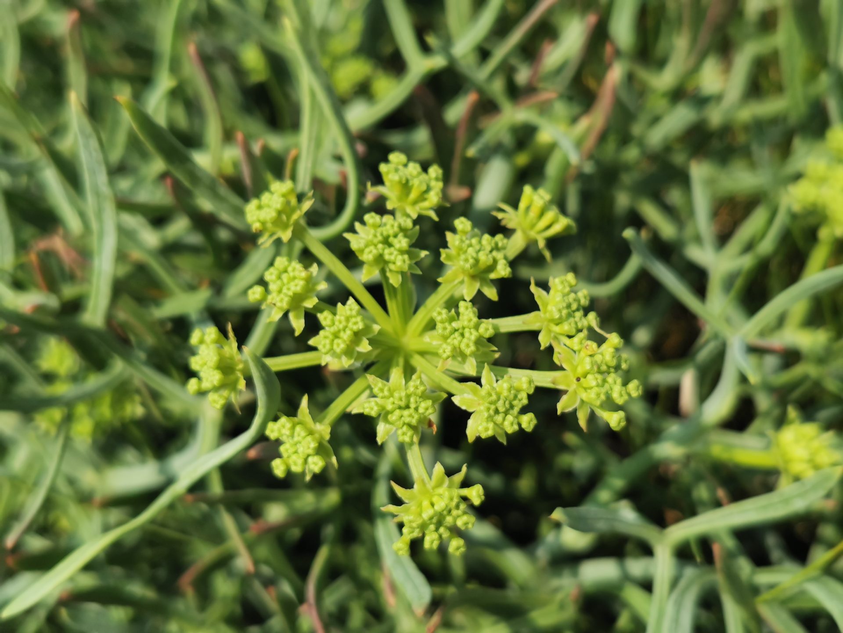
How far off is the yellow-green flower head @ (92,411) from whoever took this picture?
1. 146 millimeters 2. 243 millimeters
1. 146 millimeters
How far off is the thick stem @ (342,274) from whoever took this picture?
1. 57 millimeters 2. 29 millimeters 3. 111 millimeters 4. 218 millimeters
3. 111 millimeters
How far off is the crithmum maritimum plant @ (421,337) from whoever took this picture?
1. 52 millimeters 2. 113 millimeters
2. 113 millimeters
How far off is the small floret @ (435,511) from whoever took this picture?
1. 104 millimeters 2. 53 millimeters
1. 104 millimeters
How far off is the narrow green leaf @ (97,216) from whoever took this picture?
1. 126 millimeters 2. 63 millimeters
1. 126 millimeters
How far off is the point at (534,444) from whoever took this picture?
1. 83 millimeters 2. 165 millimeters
2. 165 millimeters
